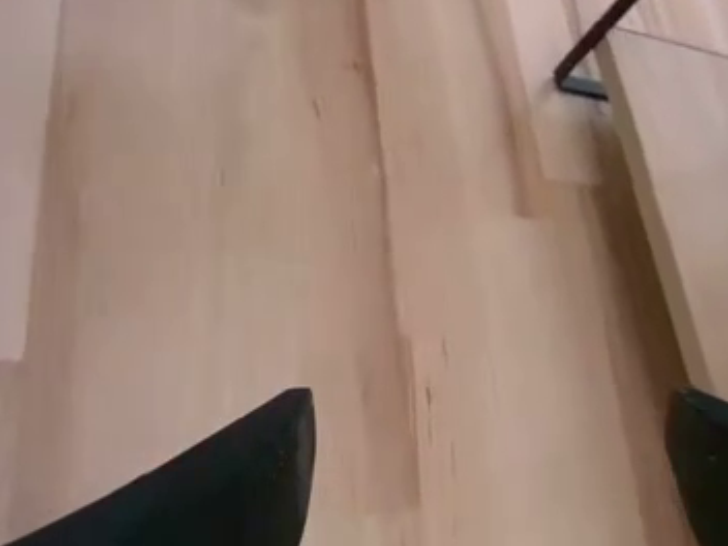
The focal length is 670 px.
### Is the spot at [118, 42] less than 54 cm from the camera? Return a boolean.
True

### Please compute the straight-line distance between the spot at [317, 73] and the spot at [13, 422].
20.1 cm

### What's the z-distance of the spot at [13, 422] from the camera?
22.9 cm

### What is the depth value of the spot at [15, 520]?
21.8 cm

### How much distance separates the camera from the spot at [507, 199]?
34.3 cm

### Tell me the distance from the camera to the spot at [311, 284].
28.6 cm

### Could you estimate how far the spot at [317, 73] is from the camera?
33.2 cm

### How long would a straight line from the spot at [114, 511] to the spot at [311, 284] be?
21.9 cm

